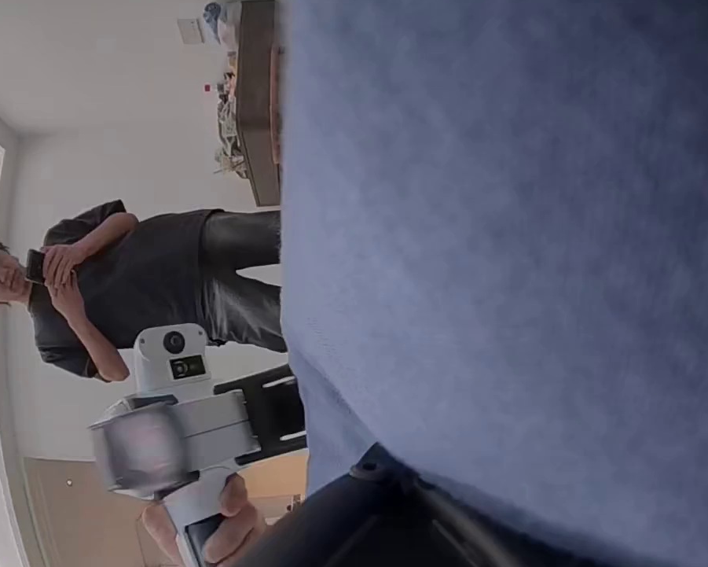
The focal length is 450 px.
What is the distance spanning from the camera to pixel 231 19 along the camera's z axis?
1537 mm

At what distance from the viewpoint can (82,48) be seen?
5.450ft

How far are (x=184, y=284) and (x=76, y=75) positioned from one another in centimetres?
157.7

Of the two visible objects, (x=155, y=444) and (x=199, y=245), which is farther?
(x=199, y=245)

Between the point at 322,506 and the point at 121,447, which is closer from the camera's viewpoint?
the point at 322,506

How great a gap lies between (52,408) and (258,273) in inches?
74.84

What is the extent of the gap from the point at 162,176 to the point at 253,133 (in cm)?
110.2

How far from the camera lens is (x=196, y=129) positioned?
2.429 m

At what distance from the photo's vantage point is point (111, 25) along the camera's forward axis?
1.565 metres

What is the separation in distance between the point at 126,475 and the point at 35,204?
277.3 centimetres

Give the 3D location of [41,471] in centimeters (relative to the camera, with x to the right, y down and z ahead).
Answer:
(-281.7, 168.6, 316.9)

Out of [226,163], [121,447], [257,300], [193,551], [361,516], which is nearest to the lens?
[361,516]

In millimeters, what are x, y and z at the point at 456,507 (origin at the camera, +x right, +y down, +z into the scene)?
(19, 45, 81)

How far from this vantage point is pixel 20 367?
2.167m

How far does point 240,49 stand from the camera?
1.531 m

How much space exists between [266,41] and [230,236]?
2.939ft

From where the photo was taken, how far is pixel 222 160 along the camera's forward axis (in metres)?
2.106

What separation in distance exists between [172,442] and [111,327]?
45.15 inches

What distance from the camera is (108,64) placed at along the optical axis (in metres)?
1.830

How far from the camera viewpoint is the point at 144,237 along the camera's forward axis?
3.880 feet

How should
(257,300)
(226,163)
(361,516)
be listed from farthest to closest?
(226,163) → (257,300) → (361,516)

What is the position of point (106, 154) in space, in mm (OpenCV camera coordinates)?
(-1485, -731, 2334)

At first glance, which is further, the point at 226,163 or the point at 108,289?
the point at 226,163
